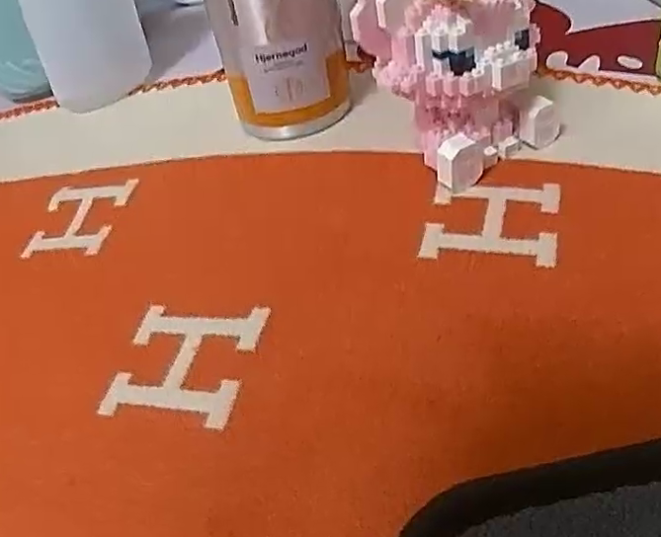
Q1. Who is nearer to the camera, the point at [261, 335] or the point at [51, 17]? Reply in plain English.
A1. The point at [261, 335] is nearer the lens.

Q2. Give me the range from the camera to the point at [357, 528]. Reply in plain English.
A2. It's 14.2cm away.

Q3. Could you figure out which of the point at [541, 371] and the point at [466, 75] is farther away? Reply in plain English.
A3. The point at [466, 75] is the farther one.

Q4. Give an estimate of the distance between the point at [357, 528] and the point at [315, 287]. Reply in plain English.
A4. The distance is about 8.3cm.

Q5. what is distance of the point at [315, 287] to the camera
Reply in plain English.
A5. Depth: 20.0cm.

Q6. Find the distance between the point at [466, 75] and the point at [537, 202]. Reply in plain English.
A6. Roughly 5.3cm in a straight line.

